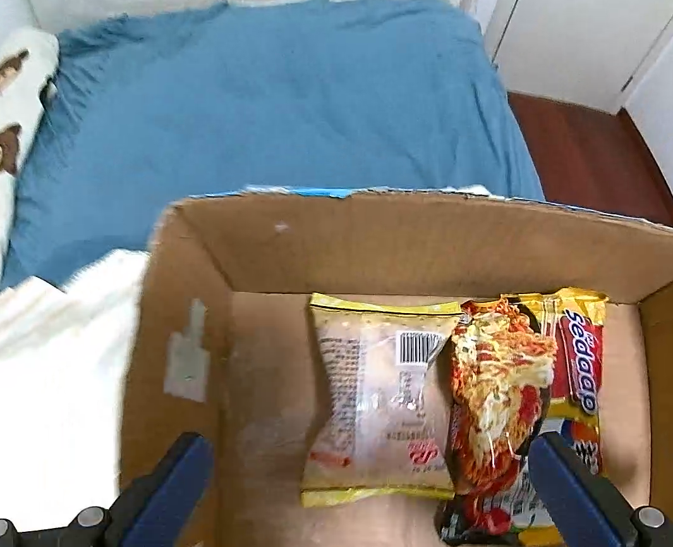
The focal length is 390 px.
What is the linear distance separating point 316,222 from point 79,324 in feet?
0.686

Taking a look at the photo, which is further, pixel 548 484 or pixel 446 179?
pixel 446 179

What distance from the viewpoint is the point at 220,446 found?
21.0 centimetres

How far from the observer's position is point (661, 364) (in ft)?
0.669

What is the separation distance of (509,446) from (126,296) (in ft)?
0.964

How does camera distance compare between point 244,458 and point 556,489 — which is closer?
point 556,489

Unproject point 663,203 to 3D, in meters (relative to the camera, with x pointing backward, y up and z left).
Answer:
(-1.332, 0.392, -1.514)

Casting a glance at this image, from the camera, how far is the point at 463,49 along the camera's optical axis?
87.0 centimetres

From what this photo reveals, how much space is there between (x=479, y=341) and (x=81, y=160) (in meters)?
0.914

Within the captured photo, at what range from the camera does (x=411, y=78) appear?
0.818 m

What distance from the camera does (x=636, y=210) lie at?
50.87 inches

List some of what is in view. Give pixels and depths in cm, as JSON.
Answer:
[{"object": "barcode", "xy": [416, 348], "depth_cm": 19.5}, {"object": "soft blue bed cover", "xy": [272, 100], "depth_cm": 80.5}]

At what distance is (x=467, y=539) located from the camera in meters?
0.175

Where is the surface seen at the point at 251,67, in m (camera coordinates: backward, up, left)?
(-0.856, 0.516, 0.216)

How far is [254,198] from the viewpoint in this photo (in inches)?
6.56

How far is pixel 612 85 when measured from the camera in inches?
54.54

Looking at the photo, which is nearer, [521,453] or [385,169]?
[521,453]

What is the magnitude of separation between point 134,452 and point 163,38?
1.173 meters
